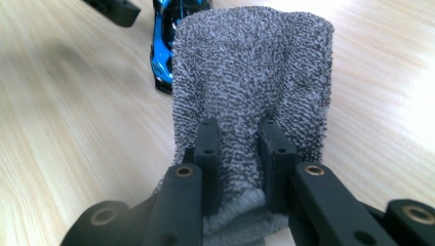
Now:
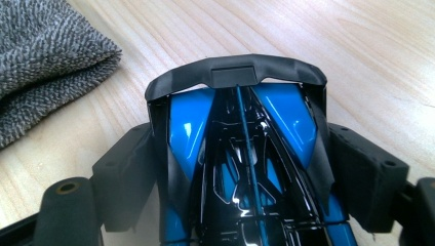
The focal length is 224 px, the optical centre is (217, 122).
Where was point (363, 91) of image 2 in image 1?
out of view
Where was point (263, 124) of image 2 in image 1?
out of view
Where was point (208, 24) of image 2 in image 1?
out of view
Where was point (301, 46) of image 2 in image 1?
out of view
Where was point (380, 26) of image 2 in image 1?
out of view
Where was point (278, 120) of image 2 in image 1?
out of view
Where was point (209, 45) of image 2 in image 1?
out of view
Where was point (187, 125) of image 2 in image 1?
out of view
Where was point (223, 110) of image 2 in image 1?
out of view
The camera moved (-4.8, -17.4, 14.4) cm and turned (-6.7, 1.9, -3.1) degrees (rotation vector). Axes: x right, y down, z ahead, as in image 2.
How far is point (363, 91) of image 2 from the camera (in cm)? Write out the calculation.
In image 1: out of view, so can't triangulate
Depth ≈ 12.3 cm
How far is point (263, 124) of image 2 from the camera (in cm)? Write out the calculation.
In image 1: out of view, so can't triangulate
Depth ≈ 7.3 cm
